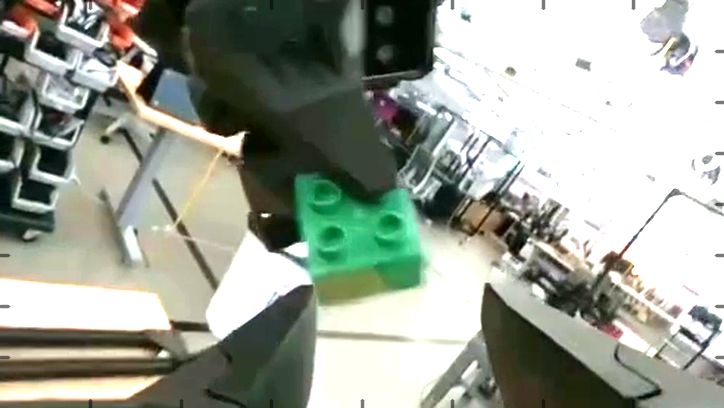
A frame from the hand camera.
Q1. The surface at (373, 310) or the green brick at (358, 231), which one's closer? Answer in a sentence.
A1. The green brick at (358, 231) is nearer.

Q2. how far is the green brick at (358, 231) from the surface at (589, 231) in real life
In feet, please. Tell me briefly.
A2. Close to 16.2ft.

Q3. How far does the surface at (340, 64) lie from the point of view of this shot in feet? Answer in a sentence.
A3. The surface at (340, 64) sits about 0.5ft away.

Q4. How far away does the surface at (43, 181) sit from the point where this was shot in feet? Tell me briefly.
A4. About 6.4ft from the camera.

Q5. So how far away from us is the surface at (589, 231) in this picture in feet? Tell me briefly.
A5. Roughly 14.9ft.

